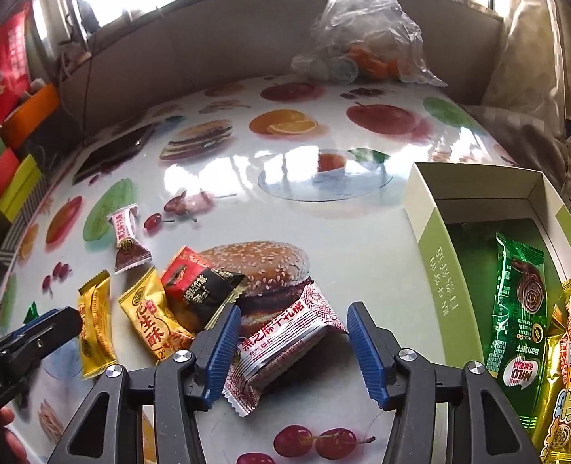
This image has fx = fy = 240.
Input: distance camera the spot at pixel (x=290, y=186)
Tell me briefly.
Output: Roughly 18.8 cm.
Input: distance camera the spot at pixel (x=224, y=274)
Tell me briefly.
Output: Roughly 13.5 cm.
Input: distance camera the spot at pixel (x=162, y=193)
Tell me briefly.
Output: Roughly 21.2 cm.
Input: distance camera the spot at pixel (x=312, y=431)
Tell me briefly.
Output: Roughly 8.7 cm.
